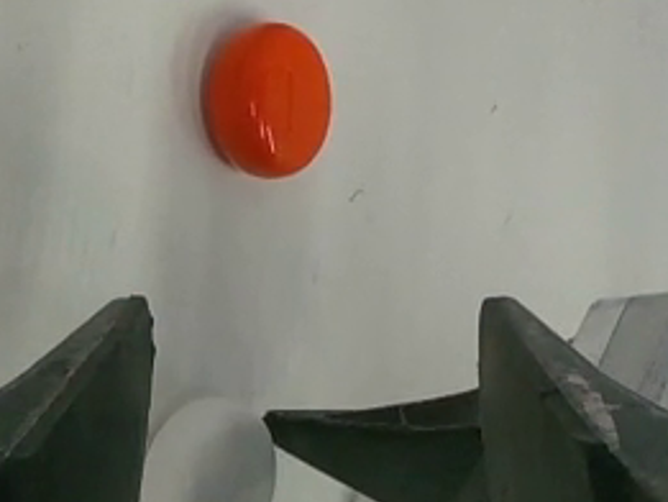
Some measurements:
Q1. How far into the scene is the surface at (285,298), counting from the camera?
A1. 345 mm

Q2. Could you check which is nearer to the camera, the surface at (57,293) or the surface at (229,316)?
A2. the surface at (57,293)

Q3. Which one is closer up, the surface at (287,180) or the surface at (147,249)?
A3. the surface at (147,249)

Q4. Work out whether the surface at (290,242) or the surface at (418,352) is the more distant one.
A4. the surface at (418,352)

